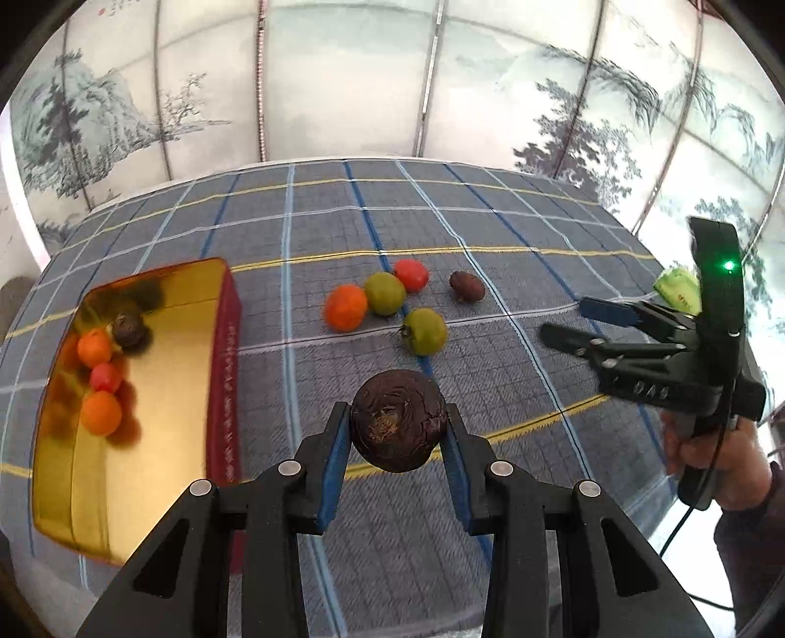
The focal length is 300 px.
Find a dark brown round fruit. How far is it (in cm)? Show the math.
Pixel: (399, 432)
Edges: (351, 421), (447, 421)
Span in pixels = 447 - 351 = 96 px
Actual span ≈ 3.3 cm
Distance from the camera = focal length · actual span / span in pixels = 300 · 3.3 / 96 = 10.3 cm
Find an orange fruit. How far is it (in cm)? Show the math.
Pixel: (345, 308)
Edges: (329, 327), (362, 288)
Span in pixels = √((362 - 329)² + (327 - 288)²) = 51 px
Actual span ≈ 3.9 cm
Distance from the camera = focal length · actual span / span in pixels = 300 · 3.9 / 51 = 22.9 cm
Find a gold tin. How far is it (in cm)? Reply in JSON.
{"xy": [162, 344], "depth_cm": 20.8}
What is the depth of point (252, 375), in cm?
20.5
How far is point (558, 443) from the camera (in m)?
0.192
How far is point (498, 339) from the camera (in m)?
0.254
